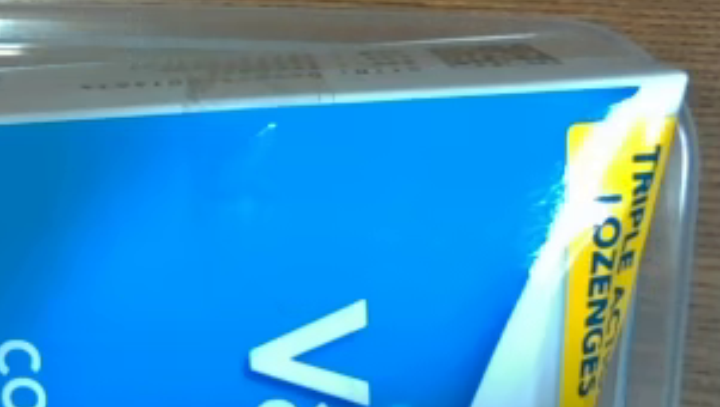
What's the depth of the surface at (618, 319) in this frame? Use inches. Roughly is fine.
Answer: The surface at (618, 319) sits about 3 inches away.
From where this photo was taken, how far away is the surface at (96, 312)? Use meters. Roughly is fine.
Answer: Its depth is about 0.07 meters.
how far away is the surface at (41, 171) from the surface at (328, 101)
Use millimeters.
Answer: 25 millimeters
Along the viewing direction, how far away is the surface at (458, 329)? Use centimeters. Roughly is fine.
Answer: Looks like 7 centimeters.
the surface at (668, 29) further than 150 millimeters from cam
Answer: yes
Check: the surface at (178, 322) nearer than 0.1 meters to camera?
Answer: yes
